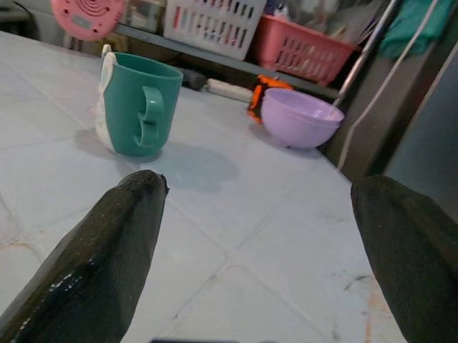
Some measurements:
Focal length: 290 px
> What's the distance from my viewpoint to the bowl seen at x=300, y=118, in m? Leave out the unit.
0.462
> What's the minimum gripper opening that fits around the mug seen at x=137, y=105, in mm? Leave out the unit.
74
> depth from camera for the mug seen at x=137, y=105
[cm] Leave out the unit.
27.7
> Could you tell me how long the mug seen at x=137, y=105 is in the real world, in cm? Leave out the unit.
11.0
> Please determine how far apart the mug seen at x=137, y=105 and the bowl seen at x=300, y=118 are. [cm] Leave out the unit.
27.7
